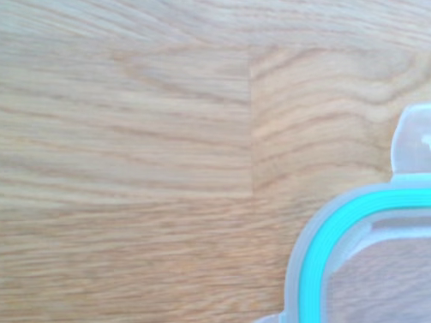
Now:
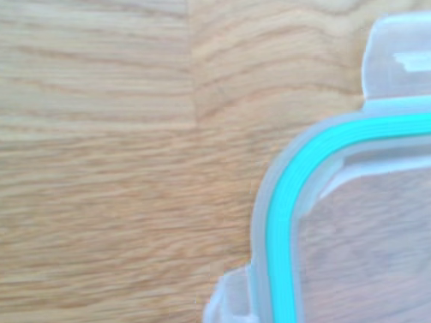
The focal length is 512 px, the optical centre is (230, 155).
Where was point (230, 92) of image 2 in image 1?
[282, 168]
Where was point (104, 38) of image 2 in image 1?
[181, 120]
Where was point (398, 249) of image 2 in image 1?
[425, 314]
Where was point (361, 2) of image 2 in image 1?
[397, 94]
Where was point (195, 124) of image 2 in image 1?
[252, 194]
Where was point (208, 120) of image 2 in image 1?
[263, 191]
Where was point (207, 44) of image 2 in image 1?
[265, 126]
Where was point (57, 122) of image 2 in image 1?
[138, 190]
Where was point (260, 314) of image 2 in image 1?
out of view
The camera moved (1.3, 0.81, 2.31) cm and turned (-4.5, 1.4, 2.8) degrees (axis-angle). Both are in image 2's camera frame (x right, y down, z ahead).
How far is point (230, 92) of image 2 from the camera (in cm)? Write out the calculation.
Same point in image 1: (282, 168)
Lens distortion: small
Corrected for the turn = (282, 168) rotated by (4.5, -1.4, -2.8) degrees = (269, 126)
Parallax in x = 269 - 230 = 39 px
Pixels from centre = 269 - 230 = 39 px
Depth = (focal length × move right - pixels from centre × move ahead) / parallax = (512 × 1.3 - 39 × 2.31) / 39 = (665.6 - 90.09) / 39 = 575.51 / 39 = 14.8 cm
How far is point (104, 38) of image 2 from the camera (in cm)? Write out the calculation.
Same point in image 1: (181, 120)
Lens distortion: small
Corrected for the turn = (181, 120) rotated by (4.5, -1.4, -2.8) degrees = (165, 82)
Parallax in x = 165 - 104 = 61 px
Pixels from centre = 165 - 230 = -65 px
Depth = (focal length × move right - pixels from centre × move ahead) / parallax = (512 × 1.3 - (-65) × 2.31) / 61 = (665.6 - (-150.15)) / 61 = 815.75 / 61 = 13.4 cm
